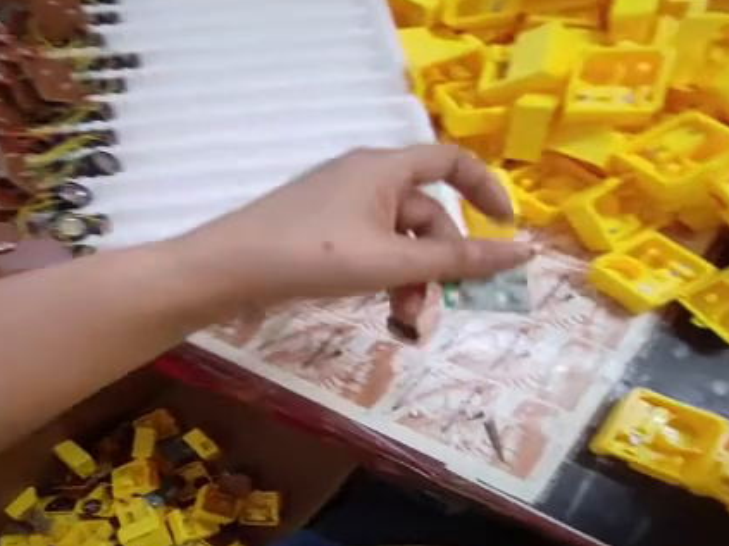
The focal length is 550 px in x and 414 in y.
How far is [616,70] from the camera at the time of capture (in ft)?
1.080

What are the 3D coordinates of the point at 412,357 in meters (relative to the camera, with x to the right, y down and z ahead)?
(0.026, 0.064, 0.302)

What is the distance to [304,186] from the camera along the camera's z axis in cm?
18.3

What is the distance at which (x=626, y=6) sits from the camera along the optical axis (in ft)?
1.146

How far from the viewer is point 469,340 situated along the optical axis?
1.010 ft

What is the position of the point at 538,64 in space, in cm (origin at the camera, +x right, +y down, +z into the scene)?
(9.2, -14.7, 33.8)

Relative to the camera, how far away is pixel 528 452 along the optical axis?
0.269m

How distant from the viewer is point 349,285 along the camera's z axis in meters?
0.182

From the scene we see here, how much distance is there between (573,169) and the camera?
37.0 cm

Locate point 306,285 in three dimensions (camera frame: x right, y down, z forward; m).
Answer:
(-0.019, 0.006, 0.178)

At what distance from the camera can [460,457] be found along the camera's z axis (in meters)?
0.268

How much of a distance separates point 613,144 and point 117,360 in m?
0.292

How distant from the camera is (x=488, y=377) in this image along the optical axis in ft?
0.970
